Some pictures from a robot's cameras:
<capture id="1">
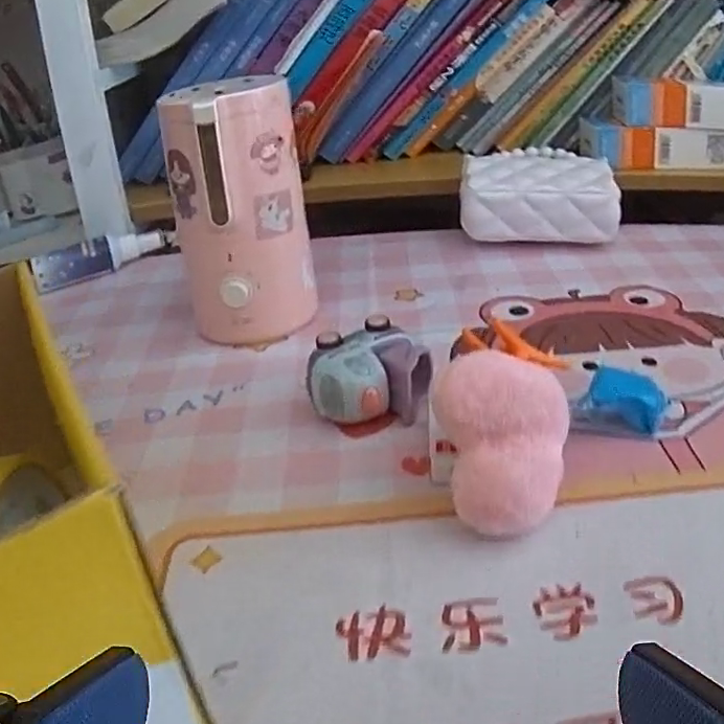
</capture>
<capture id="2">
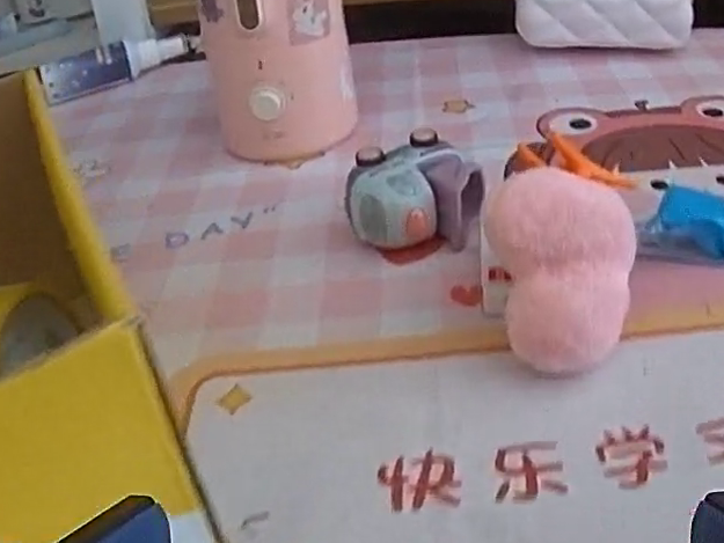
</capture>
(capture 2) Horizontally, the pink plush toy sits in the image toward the right.
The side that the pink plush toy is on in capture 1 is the right.
